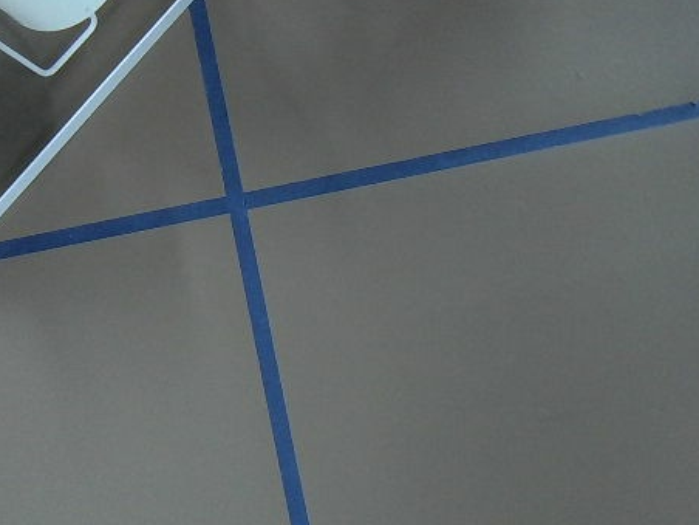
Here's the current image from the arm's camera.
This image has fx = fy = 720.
> how about point column 610, row 516, is it farther than 90 cm from the camera
True or false?
false
> depth of point column 48, row 270
The camera is 39.7 cm from point column 48, row 270.
> Has point column 678, row 353 got more than 70 cm of space between it and the camera? True or false?
false
> distance from camera to point column 622, row 485?
The camera is 40.8 cm from point column 622, row 485.
> Find the depth of point column 637, row 479.
Point column 637, row 479 sits about 40.8 cm away.
> Distance of point column 549, row 112 from the lens?
Roughly 42.3 cm from the viewpoint.
